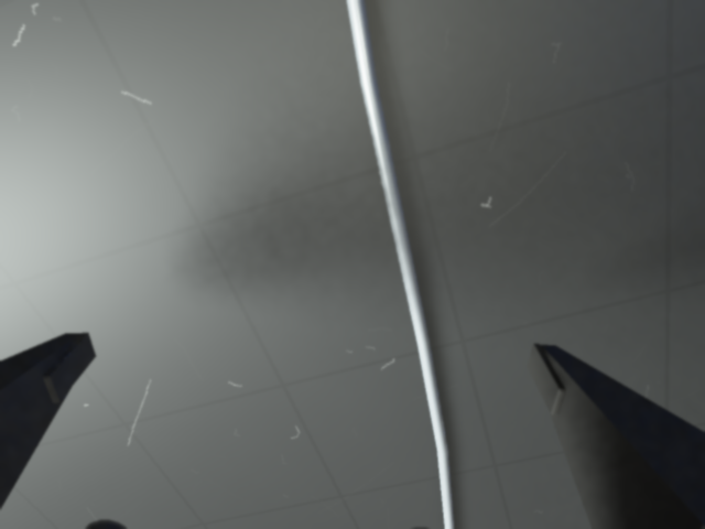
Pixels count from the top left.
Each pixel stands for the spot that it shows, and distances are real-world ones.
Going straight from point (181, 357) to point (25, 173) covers six centimetres.
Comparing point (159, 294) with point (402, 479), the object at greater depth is point (402, 479).
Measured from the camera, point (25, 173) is eleven centimetres away.
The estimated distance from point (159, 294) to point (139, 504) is ten centimetres.
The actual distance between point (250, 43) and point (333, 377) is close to nine centimetres.
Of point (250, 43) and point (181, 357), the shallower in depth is point (250, 43).
